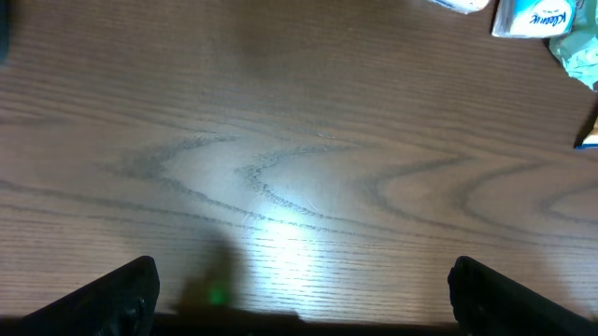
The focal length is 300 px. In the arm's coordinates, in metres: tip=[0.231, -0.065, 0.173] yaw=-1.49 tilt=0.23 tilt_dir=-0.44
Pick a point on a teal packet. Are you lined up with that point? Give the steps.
Teal packet: pixel (574, 47)
Where the gripper would land: (276, 153)
Gap right in the image ≈ 0.229 m
Gap up in the image ≈ 0.091 m
Image right, in the arm's axes = (cos(yaw), sin(yaw)) = (cos(-1.49), sin(-1.49)) = (0.081, -0.997)
Image up, in the arm's axes = (-sin(yaw), cos(yaw)) = (0.997, 0.081)
Move = gap right * image right + gap up * image up = 0.229 * (0.081, -0.997) + 0.091 * (0.997, 0.081) = (0.109, -0.221) m
Goal = tip + move = (0.231, -0.065) + (0.109, -0.221) = (0.340, -0.286) m
Distance to move = sqrt(0.109^2 + (-0.221)^2) = 0.246 m
Lined up (within 0.02 m)? 0.246 >= 0.02, so no
